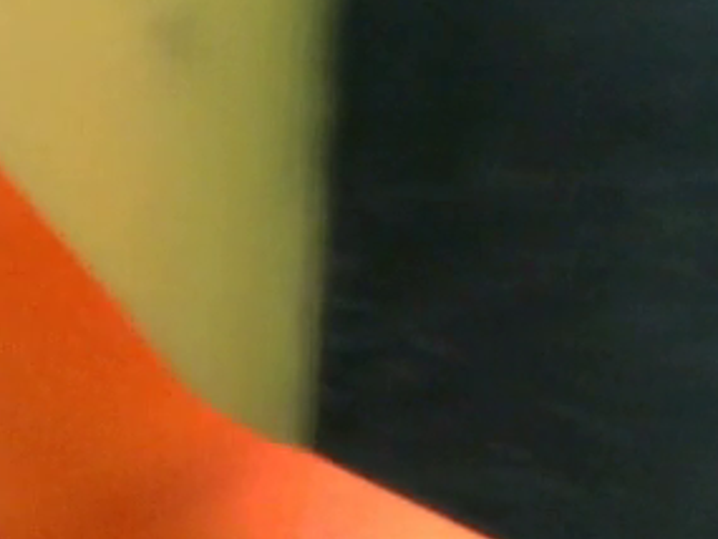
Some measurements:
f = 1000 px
Give the depth of the paper located at (124, 510) relative to the camera. Tell me briefly. Answer: Maybe 0.084 meters.
Would you say the point at (318, 185) or the point at (89, 452) is farther from the camera? Tell me briefly. Answer: Looks like the point at (89, 452).
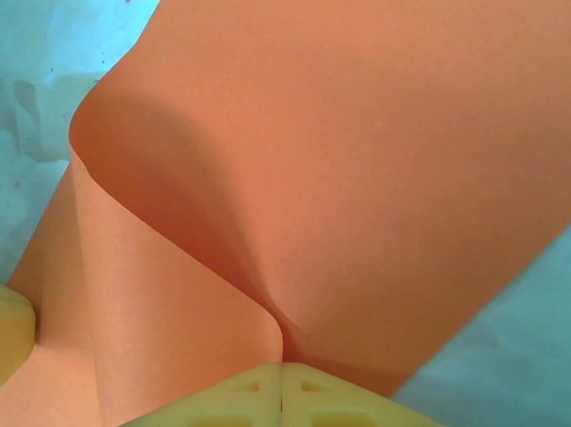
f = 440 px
Give the depth of the point at (84, 67) relative to the camera. Tell me briefly. Answer: Maybe 0.112 meters.
Would you say the point at (176, 330) or the point at (227, 425) is farther from the camera? Tell me briefly. Answer: Looks like the point at (176, 330).
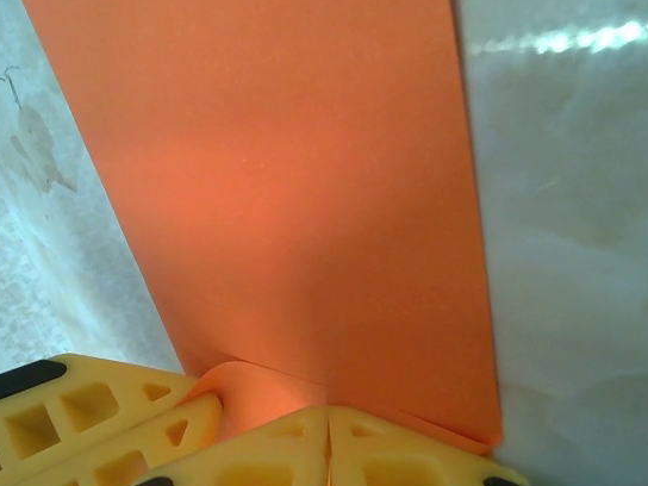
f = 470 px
Give the depth of the table located at (591, 198) relative to the camera. Tell me briefly. Answer: Maybe 0.046 meters.
